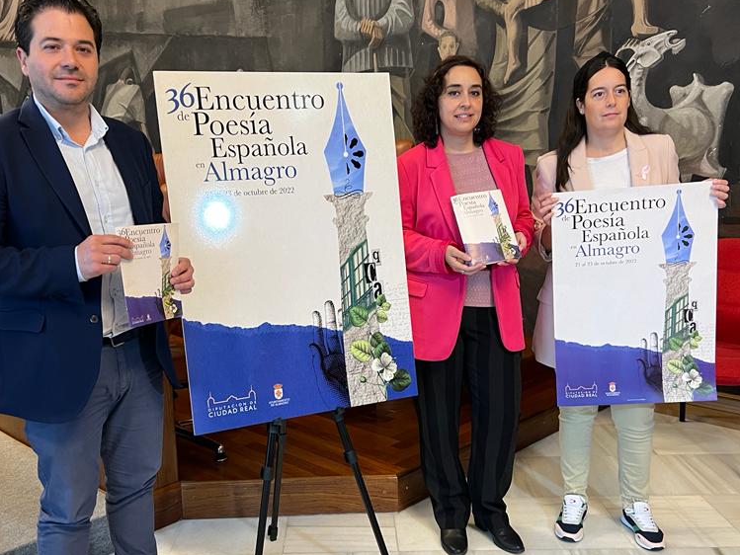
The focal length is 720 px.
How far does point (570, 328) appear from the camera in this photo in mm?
2423

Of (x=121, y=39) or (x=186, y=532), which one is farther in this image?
(x=121, y=39)

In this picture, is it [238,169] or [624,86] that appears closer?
[238,169]

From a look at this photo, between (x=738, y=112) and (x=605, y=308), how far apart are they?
2.01m

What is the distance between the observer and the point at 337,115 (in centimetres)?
205

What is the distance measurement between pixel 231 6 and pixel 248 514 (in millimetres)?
4615

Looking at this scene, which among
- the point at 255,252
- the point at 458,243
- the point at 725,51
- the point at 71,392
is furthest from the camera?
the point at 725,51

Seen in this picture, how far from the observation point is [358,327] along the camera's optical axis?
2.11 metres

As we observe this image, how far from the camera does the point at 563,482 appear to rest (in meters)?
2.94

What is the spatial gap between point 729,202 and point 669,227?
1.75m

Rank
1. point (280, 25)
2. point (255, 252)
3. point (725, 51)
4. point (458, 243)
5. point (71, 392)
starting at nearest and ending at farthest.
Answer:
point (71, 392) → point (255, 252) → point (458, 243) → point (725, 51) → point (280, 25)

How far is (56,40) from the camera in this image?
1598 mm

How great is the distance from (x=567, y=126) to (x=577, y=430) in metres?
1.08

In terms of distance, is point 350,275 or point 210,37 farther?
point 210,37

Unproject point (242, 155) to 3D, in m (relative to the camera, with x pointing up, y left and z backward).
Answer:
(0.33, 0.34, -1.93)

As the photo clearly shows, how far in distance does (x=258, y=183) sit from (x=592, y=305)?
118cm

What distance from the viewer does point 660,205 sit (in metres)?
2.39

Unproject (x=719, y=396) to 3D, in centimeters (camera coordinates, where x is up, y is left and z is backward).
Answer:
(-65, -190, -403)

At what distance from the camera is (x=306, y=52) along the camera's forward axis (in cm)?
565

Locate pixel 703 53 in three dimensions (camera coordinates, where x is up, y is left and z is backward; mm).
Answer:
(1153, -1720, -3880)

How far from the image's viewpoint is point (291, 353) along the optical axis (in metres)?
2.02

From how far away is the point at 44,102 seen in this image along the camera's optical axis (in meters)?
1.67

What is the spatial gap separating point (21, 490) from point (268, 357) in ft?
4.42
